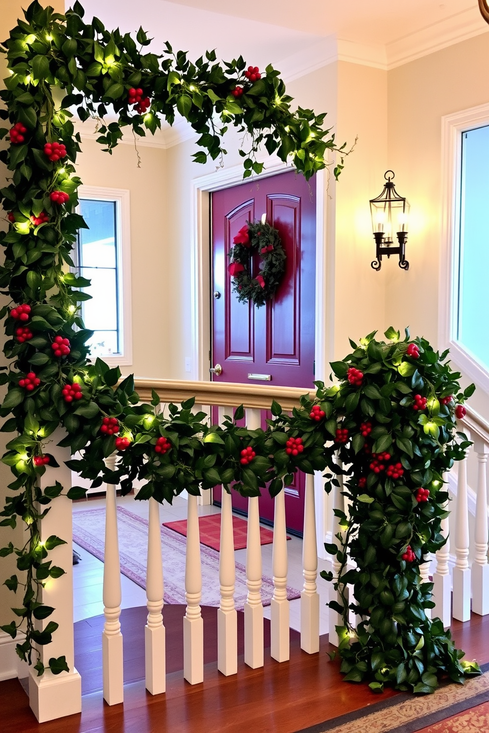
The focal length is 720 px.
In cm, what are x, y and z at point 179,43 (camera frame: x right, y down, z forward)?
(-37, -183, 408)

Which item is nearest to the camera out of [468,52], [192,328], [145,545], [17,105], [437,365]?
[17,105]

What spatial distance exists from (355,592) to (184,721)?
2.09 ft

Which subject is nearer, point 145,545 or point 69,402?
point 69,402

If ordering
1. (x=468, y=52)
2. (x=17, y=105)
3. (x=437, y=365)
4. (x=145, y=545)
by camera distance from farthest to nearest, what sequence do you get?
(x=145, y=545) > (x=468, y=52) > (x=437, y=365) > (x=17, y=105)

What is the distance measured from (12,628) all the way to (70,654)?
18 centimetres

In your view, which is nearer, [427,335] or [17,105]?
[17,105]

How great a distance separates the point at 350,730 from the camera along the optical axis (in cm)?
193

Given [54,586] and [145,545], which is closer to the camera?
[54,586]

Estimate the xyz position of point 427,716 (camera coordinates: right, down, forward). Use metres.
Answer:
(0.51, 0.98, 2.02)

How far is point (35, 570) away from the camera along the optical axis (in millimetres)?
2020

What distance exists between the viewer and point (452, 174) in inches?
148

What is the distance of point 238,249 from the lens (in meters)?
4.77

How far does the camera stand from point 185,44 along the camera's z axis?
4.09m

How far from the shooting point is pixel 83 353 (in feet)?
6.40

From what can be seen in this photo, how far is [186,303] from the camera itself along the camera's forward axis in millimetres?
5527

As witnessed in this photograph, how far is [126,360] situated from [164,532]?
1.52m

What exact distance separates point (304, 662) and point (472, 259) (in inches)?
92.1

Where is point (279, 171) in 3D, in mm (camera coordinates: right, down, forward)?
(214, -1206, 4441)

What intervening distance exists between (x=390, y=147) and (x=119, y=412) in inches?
112

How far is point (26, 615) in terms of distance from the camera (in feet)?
6.44

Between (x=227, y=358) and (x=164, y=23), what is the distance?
2237mm

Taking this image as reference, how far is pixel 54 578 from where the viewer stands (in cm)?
196
